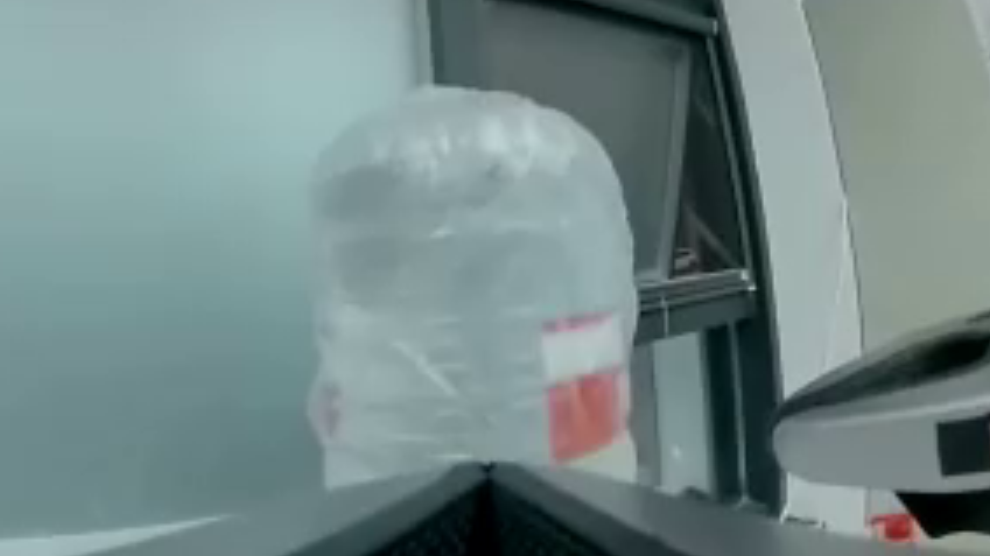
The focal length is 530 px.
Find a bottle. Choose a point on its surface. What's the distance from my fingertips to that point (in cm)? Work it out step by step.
Where the fingertips would meet: at (523, 456), depth ~ 11.0 cm
Bottle: at (474, 236), depth ~ 34.4 cm
Ahead = object depth - fingertip depth = 34.4 - 11.0 = 23.4 cm
Right of the fingertips ~ -1.7 cm
Down from the fingertips ~ -3.9 cm
Total distance = sqrt(ahead**2 + right**2 + down**2) = sqrt(23.4**2 + (-1.7)**2 + (-3.9)**2) = 23.8 cm
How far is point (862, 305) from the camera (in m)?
1.16
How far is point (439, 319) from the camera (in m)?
0.34
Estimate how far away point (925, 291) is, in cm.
102.1
